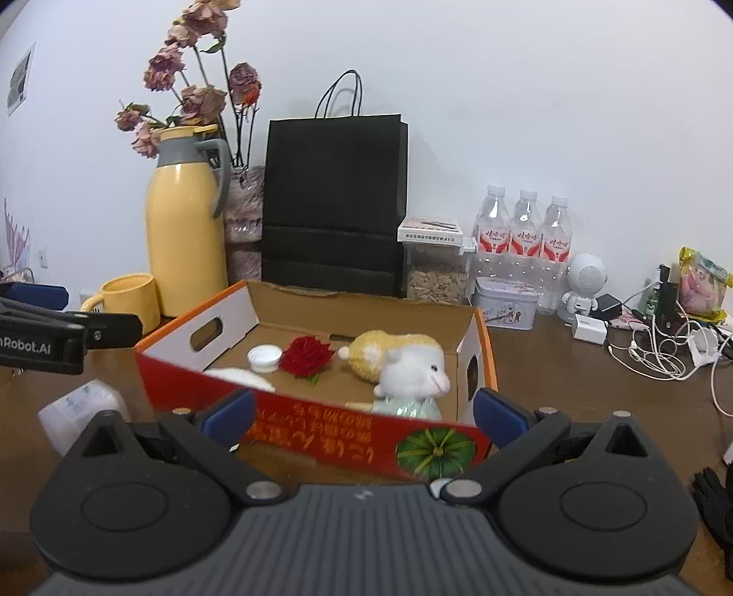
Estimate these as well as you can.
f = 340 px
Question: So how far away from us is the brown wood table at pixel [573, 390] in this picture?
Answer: 36.1cm.

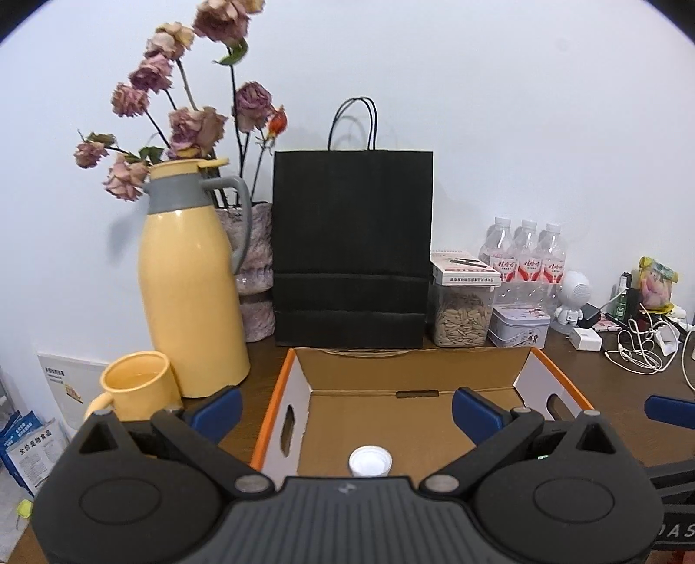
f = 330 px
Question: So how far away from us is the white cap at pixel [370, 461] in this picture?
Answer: 28.9cm.

